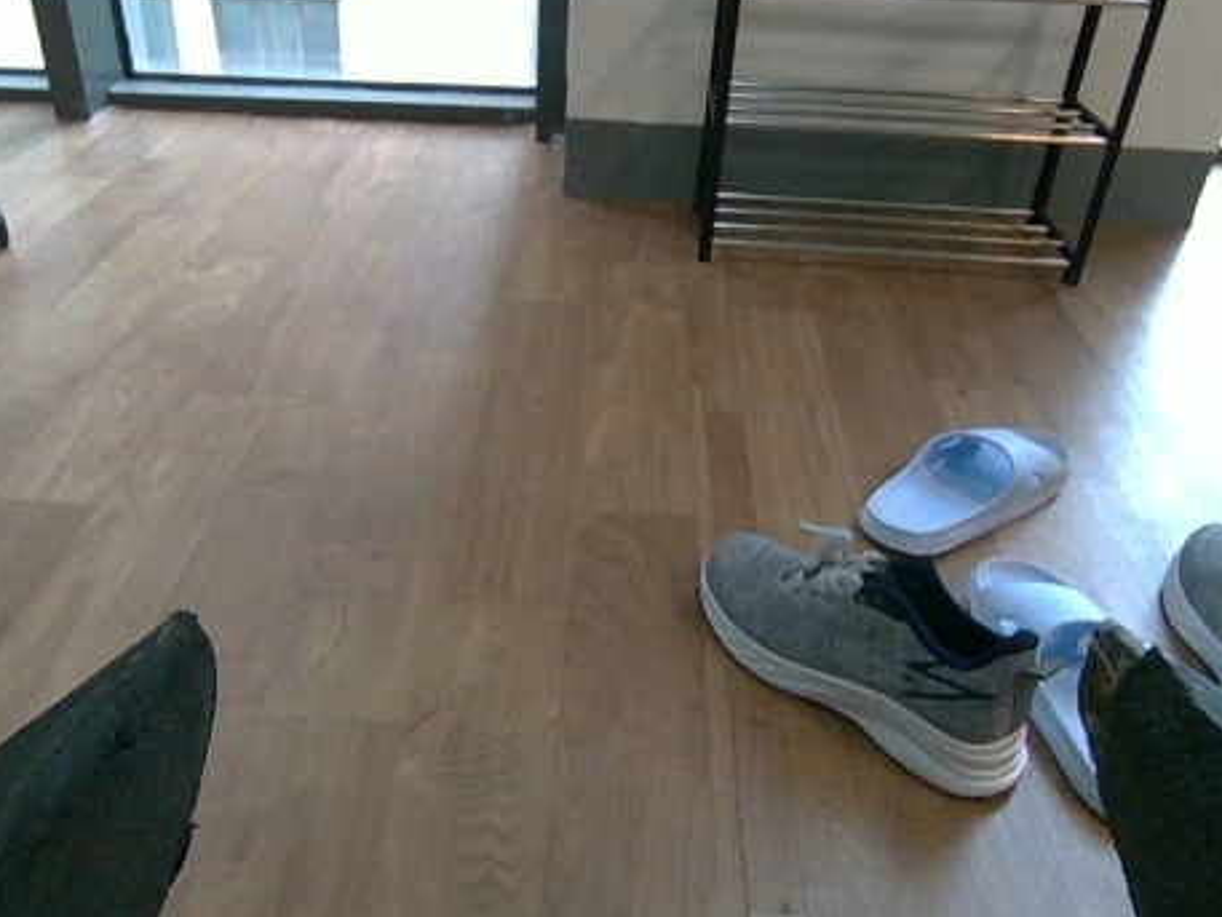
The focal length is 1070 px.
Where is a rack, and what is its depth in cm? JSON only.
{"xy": [752, 223], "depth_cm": 148.3}
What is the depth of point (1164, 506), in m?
0.93
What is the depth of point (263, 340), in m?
1.19
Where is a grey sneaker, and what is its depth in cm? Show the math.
Position in the image: (854, 632)
Edges: (719, 542), (1026, 733)
Apparent size = √((1026 − 719)² + (733 − 542)²) = 362 px
Actual size ≈ 24.9 cm
Depth = focal length × actual size ÷ apparent size = 1070 × 24.9 ÷ 362 = 73.6 cm
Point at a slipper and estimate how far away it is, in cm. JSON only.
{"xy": [974, 479], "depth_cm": 91.6}
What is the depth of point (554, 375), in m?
1.12
